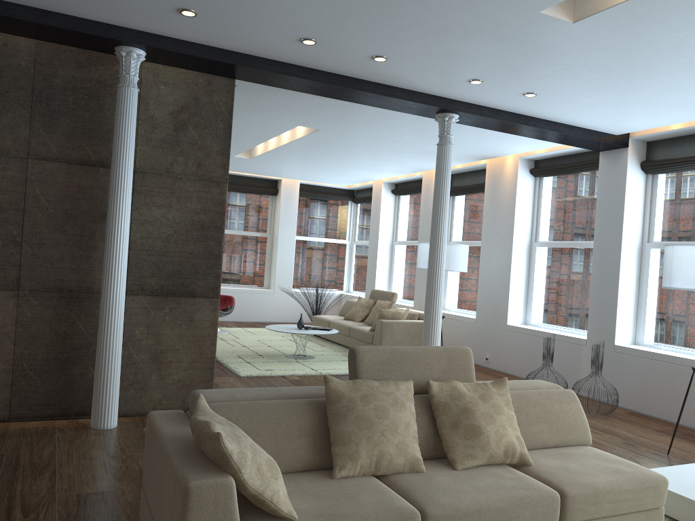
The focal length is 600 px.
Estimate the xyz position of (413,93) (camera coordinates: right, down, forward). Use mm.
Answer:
(605, -1523, 5503)

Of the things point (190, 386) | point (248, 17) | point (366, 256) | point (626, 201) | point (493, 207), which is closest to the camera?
point (248, 17)

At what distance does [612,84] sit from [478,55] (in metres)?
1.27

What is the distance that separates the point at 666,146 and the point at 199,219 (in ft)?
16.7

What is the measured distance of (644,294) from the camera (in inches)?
268

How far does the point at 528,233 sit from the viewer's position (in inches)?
333

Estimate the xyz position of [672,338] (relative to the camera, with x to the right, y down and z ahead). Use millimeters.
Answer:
(3496, 844, 6479)

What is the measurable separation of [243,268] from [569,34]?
31.2 ft

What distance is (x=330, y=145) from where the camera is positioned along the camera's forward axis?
8.44 meters

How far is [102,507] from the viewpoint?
10.5ft

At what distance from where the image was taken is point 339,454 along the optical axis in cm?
282

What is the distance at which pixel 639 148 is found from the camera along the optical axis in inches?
268

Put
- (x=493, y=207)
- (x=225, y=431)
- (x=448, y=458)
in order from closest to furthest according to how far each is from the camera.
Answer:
(x=225, y=431)
(x=448, y=458)
(x=493, y=207)

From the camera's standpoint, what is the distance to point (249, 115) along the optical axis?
697cm

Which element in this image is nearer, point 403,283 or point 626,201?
point 626,201

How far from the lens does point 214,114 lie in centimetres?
515

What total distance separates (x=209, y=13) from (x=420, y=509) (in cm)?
334

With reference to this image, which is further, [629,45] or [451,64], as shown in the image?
[451,64]

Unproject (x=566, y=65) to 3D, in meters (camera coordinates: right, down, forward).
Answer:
(1.66, -1.48, 4.56)

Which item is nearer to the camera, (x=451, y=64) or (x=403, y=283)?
(x=451, y=64)

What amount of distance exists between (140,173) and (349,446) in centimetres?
311

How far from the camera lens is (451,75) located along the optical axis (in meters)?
5.00

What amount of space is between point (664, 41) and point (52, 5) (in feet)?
13.5
